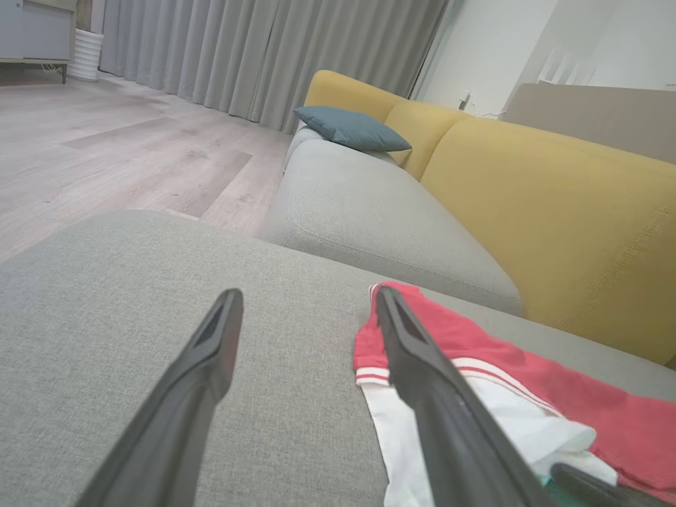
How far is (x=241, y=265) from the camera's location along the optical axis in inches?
15.17

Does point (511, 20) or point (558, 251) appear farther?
point (511, 20)

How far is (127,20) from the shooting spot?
305.5 cm

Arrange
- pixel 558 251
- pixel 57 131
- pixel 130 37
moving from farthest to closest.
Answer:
1. pixel 130 37
2. pixel 57 131
3. pixel 558 251

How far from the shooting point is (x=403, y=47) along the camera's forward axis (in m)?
3.344

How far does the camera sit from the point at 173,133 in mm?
2135

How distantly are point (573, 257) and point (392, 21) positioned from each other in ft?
10.822

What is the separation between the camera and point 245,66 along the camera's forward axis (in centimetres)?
329.9

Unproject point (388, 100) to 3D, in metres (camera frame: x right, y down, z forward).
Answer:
(0.379, -1.161, 2.692)

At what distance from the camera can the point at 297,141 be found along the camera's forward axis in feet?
5.729

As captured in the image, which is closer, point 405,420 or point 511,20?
point 405,420

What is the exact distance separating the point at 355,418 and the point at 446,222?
82.1 cm

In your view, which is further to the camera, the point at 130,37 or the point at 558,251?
the point at 130,37

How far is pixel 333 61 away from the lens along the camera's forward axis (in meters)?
3.350

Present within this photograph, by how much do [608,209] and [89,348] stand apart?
33.88 inches

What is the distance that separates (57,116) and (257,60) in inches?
82.05

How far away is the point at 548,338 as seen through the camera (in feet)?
1.660

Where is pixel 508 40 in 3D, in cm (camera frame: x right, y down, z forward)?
(91.1, -114.0, 192.8)

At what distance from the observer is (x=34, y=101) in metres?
1.763

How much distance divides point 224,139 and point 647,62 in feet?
7.515

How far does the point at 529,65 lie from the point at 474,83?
1.650 ft

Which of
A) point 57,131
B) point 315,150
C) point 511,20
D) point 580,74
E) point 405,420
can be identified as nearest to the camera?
point 405,420

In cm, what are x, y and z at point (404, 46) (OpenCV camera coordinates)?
(62.1, -194.1, 334.0)
